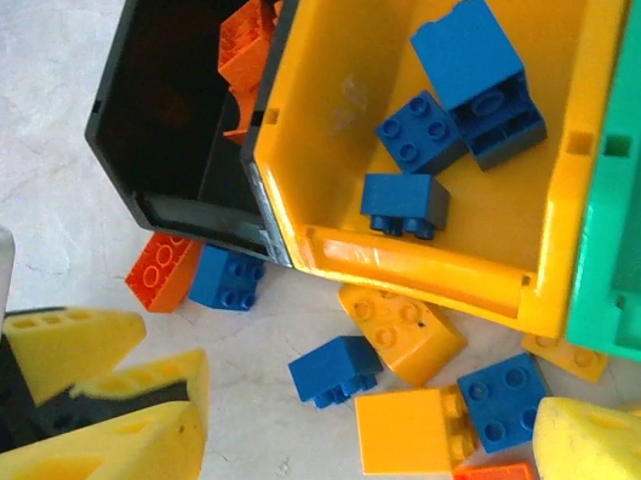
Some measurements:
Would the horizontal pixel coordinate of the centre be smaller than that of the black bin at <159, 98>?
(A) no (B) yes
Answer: (A)
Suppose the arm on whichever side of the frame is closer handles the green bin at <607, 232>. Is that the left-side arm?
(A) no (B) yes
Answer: (A)
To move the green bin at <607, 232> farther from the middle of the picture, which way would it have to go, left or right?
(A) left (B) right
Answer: (B)
